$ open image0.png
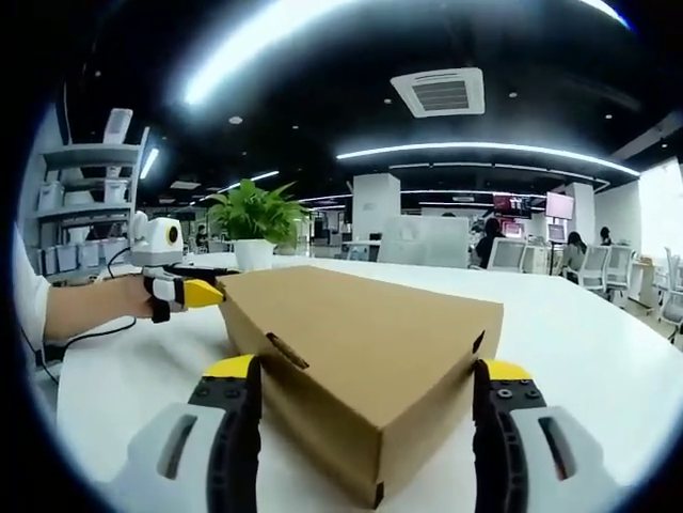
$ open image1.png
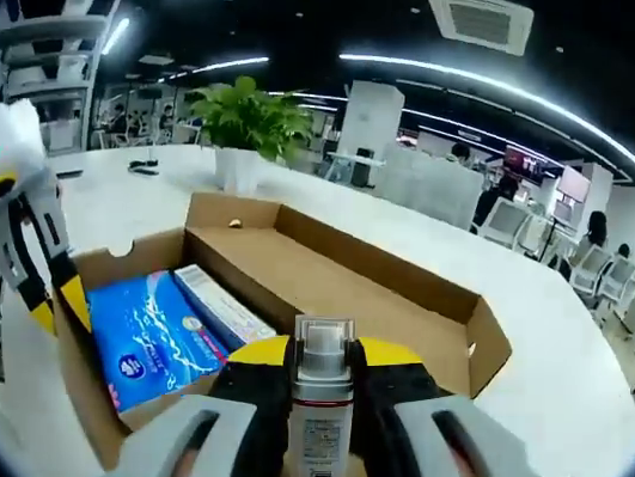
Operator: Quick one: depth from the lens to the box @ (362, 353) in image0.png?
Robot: 99 millimeters.
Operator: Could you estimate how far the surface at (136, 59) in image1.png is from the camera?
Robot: Its depth is about 3147 millimeters.
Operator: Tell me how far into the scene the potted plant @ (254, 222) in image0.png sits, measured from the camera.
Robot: That's 653 millimeters.
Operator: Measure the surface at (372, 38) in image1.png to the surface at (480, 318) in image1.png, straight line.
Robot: approx 3623 millimeters
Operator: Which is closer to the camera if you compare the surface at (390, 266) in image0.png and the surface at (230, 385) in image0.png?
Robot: The surface at (230, 385) in image0.png is closer.
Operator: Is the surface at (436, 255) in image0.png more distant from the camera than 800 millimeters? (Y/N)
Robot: Y.
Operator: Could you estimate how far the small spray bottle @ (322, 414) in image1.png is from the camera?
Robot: Roughly 93 millimeters.
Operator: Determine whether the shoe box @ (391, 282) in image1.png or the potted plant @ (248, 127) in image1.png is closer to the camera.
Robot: The shoe box is nearer.
